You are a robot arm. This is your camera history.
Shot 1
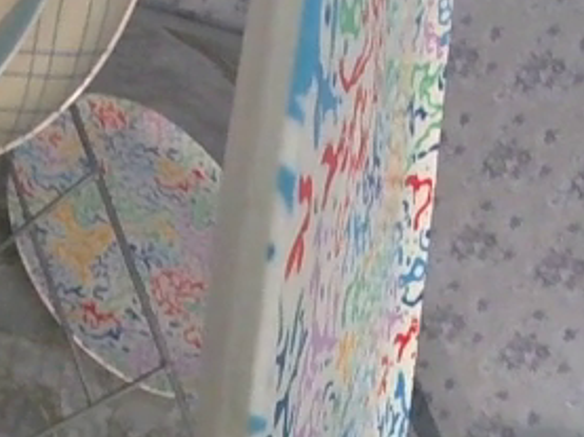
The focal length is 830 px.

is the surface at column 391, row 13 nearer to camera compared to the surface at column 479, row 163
Yes
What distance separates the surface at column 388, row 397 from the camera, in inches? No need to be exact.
About 10 inches
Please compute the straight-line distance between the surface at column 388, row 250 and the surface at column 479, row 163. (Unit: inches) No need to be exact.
About 26 inches
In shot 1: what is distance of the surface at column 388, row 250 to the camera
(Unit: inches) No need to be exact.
About 9 inches
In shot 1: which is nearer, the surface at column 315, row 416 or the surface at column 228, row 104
The surface at column 315, row 416
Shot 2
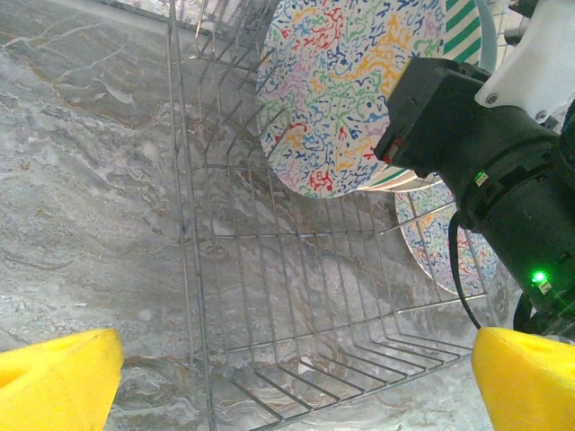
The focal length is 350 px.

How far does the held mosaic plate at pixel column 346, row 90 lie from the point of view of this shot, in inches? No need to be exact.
About 13 inches
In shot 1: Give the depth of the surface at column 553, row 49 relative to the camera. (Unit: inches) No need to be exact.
About 32 inches
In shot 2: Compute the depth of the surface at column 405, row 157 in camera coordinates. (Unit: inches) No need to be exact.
About 8 inches
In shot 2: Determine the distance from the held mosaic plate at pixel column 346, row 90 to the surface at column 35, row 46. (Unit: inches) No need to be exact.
About 12 inches
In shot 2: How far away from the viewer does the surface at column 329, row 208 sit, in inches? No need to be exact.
About 19 inches
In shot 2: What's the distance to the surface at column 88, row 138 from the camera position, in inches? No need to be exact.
About 14 inches
